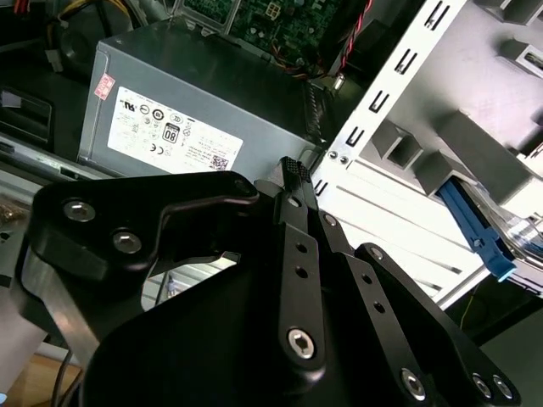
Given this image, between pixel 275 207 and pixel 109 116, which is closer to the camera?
pixel 275 207

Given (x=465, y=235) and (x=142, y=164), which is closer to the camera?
(x=142, y=164)

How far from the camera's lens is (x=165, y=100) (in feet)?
0.637

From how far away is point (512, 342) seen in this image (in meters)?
1.691

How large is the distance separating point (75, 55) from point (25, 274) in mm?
327

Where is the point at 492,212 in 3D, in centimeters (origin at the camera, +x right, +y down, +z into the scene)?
(20.2, 1.0, 30.3)

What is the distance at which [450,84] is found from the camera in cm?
32.6

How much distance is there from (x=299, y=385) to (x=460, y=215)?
11.95 inches

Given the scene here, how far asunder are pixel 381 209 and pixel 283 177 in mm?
301

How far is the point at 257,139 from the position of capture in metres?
0.204

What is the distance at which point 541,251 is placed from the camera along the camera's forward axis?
28.0cm

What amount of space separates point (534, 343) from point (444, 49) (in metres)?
1.880

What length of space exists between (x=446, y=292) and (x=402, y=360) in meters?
0.496

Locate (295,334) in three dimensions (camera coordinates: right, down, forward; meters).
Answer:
(0.005, 0.026, 0.065)

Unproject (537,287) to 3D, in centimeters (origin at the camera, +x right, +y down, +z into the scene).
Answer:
(21.3, 6.8, 26.5)

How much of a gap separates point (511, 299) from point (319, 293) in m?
1.998

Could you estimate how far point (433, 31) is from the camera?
0.152 metres

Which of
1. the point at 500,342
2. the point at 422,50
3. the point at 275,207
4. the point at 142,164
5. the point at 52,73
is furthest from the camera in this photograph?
the point at 500,342

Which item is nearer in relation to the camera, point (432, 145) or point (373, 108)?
point (373, 108)

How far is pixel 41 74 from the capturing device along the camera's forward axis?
310 mm

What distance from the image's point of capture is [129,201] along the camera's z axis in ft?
0.274

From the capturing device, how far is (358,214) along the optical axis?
0.425m

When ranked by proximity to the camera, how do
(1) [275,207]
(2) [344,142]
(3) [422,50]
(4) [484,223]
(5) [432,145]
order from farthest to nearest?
(5) [432,145], (4) [484,223], (2) [344,142], (3) [422,50], (1) [275,207]
